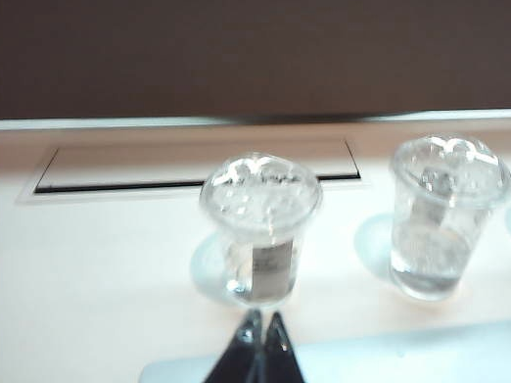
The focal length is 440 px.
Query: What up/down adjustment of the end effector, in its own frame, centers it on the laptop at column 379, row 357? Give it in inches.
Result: 8.6 inches down
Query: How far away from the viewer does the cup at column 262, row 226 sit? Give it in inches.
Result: About 12.7 inches
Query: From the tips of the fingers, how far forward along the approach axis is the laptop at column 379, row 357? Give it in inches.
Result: About 6.0 inches
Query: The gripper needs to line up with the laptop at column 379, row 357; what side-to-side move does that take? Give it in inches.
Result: 2.4 inches to the right
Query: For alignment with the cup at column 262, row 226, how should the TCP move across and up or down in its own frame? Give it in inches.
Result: 1.0 inches to the left / 5.0 inches down
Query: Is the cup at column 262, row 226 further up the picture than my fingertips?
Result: Yes
